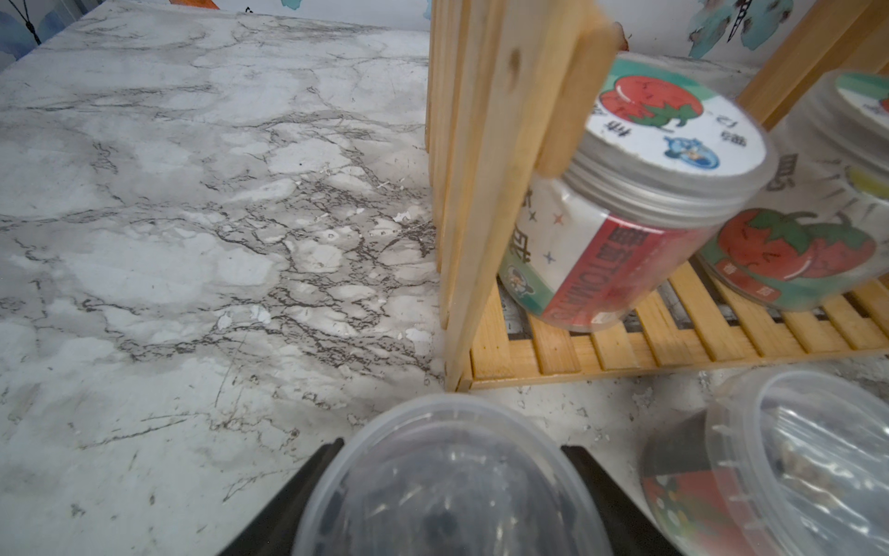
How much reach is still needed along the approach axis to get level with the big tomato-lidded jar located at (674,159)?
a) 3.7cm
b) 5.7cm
a) 3.7cm
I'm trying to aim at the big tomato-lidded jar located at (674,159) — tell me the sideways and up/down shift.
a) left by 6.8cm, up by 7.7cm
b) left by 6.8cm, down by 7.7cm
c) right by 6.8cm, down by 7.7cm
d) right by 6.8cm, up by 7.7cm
d) right by 6.8cm, up by 7.7cm
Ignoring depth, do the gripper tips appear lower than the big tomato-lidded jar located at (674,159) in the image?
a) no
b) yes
b) yes
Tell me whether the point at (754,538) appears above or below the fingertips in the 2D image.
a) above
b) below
b) below
